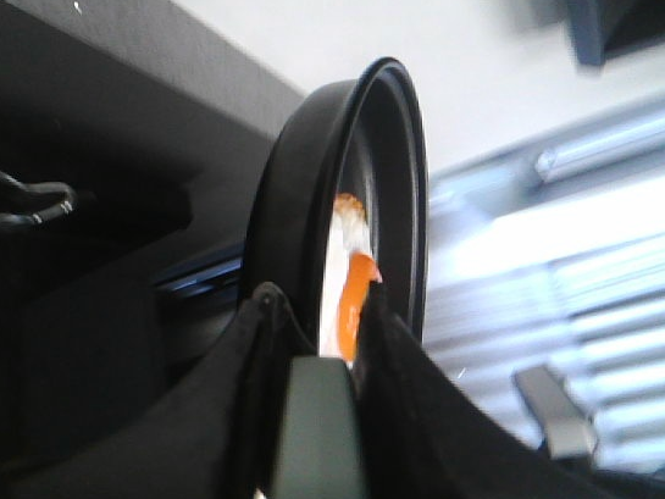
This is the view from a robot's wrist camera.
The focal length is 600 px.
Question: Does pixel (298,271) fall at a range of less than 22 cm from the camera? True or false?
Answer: True.

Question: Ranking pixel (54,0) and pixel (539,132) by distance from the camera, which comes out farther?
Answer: Pixel (539,132).

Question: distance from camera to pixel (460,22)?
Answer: 67.7 cm.

